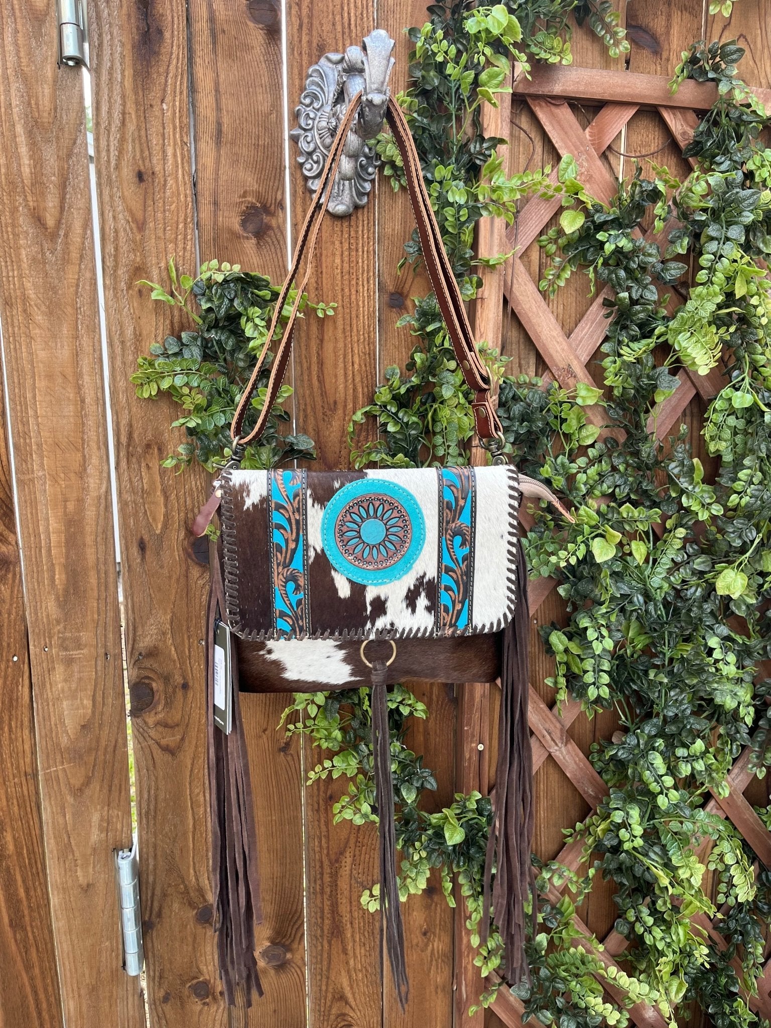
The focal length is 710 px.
Input: Guess the length of the leather tassel at pixel (230, 825). Measure in centimetres. Return JSON.
Output: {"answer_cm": 44.5}
Input: Teleop here, how wide is the leather tassel at pixel (230, 825) so I can set the jaws? Measure in centimetres. Return JSON.
Output: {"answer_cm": 3.9}
Input: How broad is the cowhide handbag? Measure in centimetres. Return JSON.
Output: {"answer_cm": 29.6}
Input: Would the round concho medallion go between two walls 13 centimetres apart? Return JSON.
Output: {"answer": true}
Input: wondering how long the hang tag at pixel (222, 678) is
Measure in centimetres. Return JSON.
Output: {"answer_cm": 11.0}
Input: Which one is physically bigger: the purse flap, or the cowhide handbag? Return JSON.
Output: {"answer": "cowhide handbag"}
